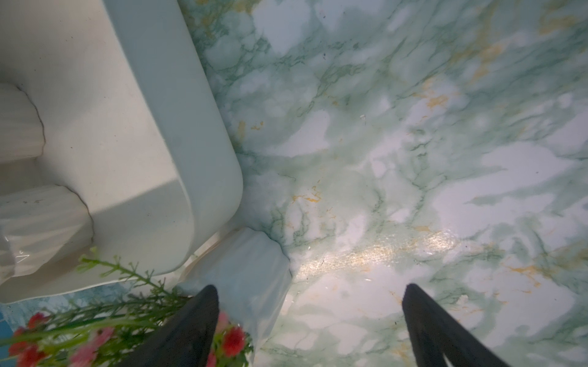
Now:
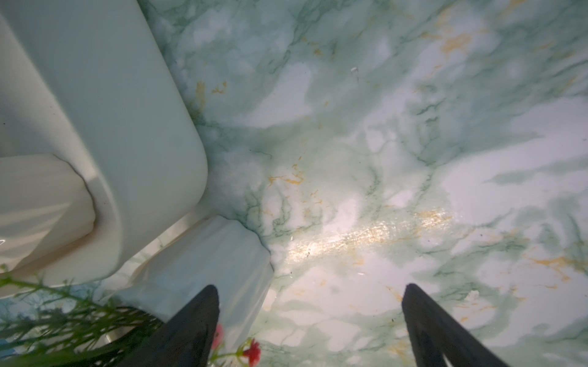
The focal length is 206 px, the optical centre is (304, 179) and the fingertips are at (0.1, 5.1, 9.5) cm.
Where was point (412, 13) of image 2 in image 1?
[404, 79]
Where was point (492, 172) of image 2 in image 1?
[471, 195]
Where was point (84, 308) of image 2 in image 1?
[155, 295]
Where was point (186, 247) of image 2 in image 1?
[226, 252]
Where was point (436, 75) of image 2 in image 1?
[424, 123]
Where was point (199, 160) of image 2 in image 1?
[238, 181]
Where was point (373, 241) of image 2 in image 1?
[378, 250]
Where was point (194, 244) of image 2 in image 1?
[231, 250]
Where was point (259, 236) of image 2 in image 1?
[281, 246]
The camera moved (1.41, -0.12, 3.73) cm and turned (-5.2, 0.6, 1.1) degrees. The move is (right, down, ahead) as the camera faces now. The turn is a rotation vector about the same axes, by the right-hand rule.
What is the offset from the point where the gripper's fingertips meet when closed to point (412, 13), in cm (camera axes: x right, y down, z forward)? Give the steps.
In image 1: (404, 79)
Lens distortion: small
Without the rotation = (404, 79) rotated by (5.2, -0.6, -1.1) degrees = (404, 53)
Parallax in y = 53 - 13 = 40 px
Pixels from centre = 53 - 179 = -126 px
Depth = (focal length * move down - pixels from centre * move ahead) / parallax = (206 * (-0.12) - (-126) * 3.73) / 40 = (-24.72 - (-469.98)) / 40 = 445.26 / 40 = 11.1 cm
Right of the camera: about 5.8 cm
Down from the camera: about -8.4 cm
Offset = (right, down, depth) - fingertips = (5.8, -8.4, 11.1) - (0.1, 5.1, 9.5) = (5.7, -13.5, 1.6) cm
Between the fingers? no
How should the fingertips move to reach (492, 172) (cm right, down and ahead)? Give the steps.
In image 1: (471, 195)
Lens distortion: small
Without the rotation = (471, 195) rotated by (5.2, -0.6, -1.1) degrees = (467, 173)
Parallax in x = 467 - 492 = -25 px
Pixels from centre = 467 - 304 = 163 px
Depth = (focal length * move right - pixels from centre * move ahead) / parallax = (206 * 1.41 - 163 * 3.73) / (-25) = (290.46 - 607.99) / (-25) = -317.53 / (-25) = 12.7 cm
Right of the camera = (x - centre x) * depth / focal length = (492 - 304) * 12.7 / 206 = 11.6 cm
Down from the camera = (y - centre y) * depth / focal length = (172 - 179) * 12.7 / 206 = -0.4 cm
Offset = (right, down, depth) - fingertips = (11.6, -0.4, 12.7) - (0.1, 5.1, 9.5) = (11.5, -5.5, 3.2) cm
Between the fingers? no
